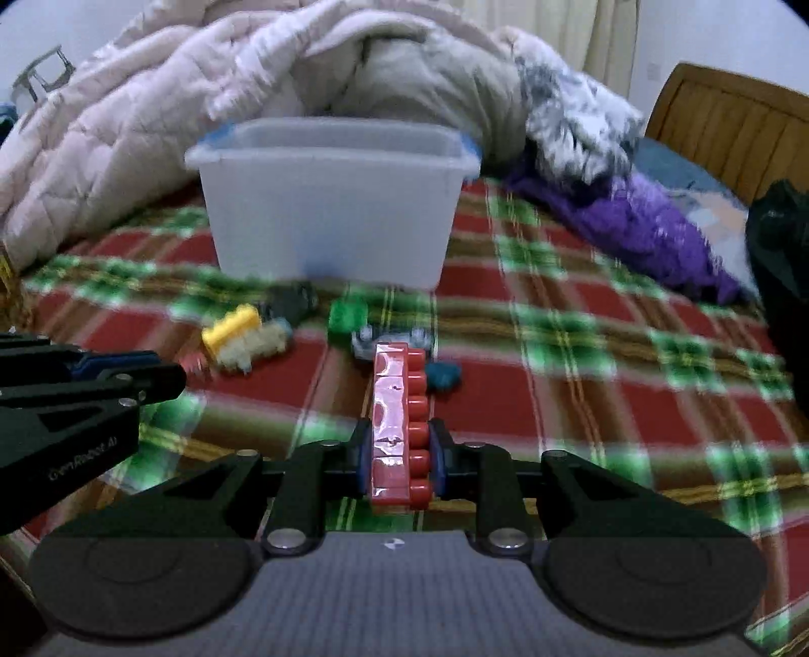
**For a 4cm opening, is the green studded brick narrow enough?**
yes

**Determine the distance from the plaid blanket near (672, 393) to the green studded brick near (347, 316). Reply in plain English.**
I get 30.2cm.

